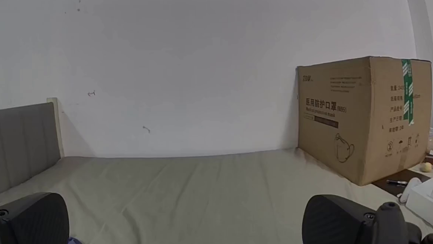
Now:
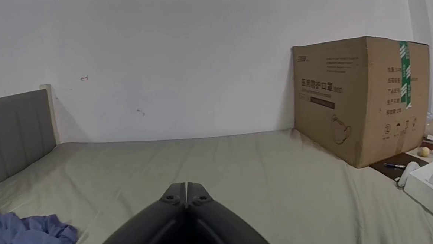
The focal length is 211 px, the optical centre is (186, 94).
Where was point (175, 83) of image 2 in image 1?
[181, 101]
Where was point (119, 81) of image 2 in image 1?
[125, 97]
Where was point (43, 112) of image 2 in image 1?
[49, 125]
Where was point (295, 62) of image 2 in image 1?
[299, 82]
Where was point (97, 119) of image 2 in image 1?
[102, 134]
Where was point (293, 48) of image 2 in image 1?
[298, 68]
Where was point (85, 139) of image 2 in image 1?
[90, 153]
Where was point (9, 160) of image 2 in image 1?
[14, 170]
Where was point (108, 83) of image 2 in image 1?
[115, 99]
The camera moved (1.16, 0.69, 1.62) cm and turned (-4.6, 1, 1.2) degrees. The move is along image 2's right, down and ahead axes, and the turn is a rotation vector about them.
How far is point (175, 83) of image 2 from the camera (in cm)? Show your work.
Match in image 1: (181, 101)
Lens distortion: small
Without the rotation = (181, 101) rotated by (4.6, -1, -1.2) degrees = (177, 84)
Disparity in x = 177 - 175 = 2 px, too small to triangulate
Depth: about 118.6 cm
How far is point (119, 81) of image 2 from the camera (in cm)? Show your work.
Match in image 1: (125, 97)
Lens distortion: small
Without the rotation = (125, 97) rotated by (4.6, -1, -1.2) degrees = (121, 81)
Disparity in x = 121 - 119 = 2 px, too small to triangulate
Depth: about 118.4 cm
